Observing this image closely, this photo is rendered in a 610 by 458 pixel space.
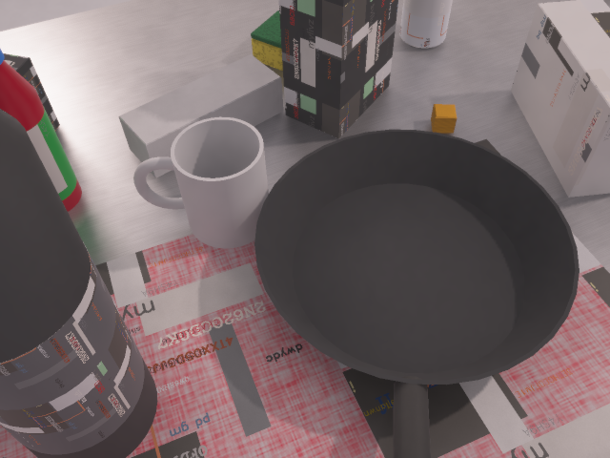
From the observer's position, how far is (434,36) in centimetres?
65.6

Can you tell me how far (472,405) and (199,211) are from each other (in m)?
0.248

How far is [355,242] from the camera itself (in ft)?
1.606

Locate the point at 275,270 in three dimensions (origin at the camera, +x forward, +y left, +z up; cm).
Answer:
(44.5, 2.2, -3.2)

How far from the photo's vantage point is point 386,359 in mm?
422

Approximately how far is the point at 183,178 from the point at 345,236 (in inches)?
5.66

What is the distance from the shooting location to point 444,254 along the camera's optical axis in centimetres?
48.0

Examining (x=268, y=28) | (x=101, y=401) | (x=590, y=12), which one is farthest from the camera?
(x=268, y=28)

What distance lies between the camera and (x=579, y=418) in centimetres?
39.6

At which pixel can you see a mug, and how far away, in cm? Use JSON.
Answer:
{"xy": [219, 199], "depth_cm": 44.6}

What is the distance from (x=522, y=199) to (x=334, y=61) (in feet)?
0.656

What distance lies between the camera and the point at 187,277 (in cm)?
47.6

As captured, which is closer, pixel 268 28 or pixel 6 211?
pixel 6 211

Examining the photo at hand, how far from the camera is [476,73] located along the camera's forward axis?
2.102 feet

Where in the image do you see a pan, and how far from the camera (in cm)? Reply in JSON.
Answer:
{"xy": [416, 263], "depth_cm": 47.5}

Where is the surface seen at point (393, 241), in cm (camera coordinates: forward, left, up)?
(48.9, -7.4, -1.1)

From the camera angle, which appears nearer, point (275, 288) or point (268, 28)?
point (275, 288)

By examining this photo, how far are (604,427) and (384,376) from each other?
0.157 metres

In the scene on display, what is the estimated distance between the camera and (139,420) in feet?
1.239
